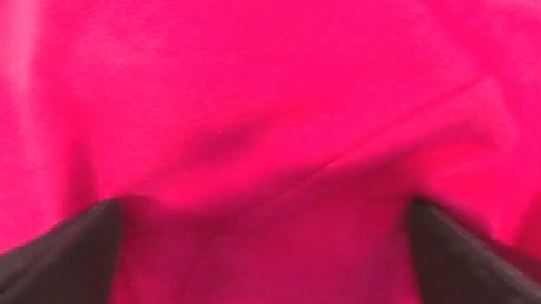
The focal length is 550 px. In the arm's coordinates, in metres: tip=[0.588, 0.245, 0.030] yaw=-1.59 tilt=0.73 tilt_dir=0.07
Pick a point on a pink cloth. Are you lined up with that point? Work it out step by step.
Pink cloth: pixel (243, 22)
Where the gripper would land if lowered straight down: (262, 207)
Gap right in the image ≈ -0.003 m
Gap up in the image ≈ 0.049 m
Image right, in the arm's axes = (cos(yaw), sin(yaw)) = (cos(-1.59), sin(-1.59)) = (-0.019, -1.000)
Image up, in the arm's axes = (-sin(yaw), cos(yaw)) = (1.000, -0.019)
Move = gap right · image right + gap up · image up = -0.003 · (-0.019, -1.000) + 0.049 · (1.000, -0.019) = (0.049, 0.002) m
Target = tip + move = (0.588, 0.245) + (0.049, 0.002) = (0.637, 0.247) m
Length of the move = √(0.049² + 0.002²) = 0.049 m
Lined up (within 0.02 m)? 0.049 ≥ 0.02, so no
